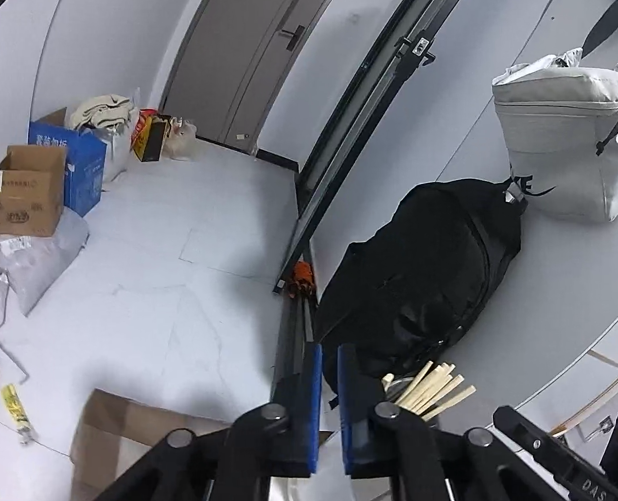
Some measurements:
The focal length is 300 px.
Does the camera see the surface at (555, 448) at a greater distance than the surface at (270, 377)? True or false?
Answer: false
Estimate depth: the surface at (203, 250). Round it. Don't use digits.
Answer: one hundred fourteen centimetres
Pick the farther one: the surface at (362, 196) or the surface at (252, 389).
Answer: the surface at (362, 196)
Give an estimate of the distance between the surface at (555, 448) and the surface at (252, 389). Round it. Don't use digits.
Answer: seventy-eight centimetres
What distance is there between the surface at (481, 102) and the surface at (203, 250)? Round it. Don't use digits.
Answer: one hundred six centimetres
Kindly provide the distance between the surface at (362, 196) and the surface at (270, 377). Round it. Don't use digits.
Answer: sixty-eight centimetres
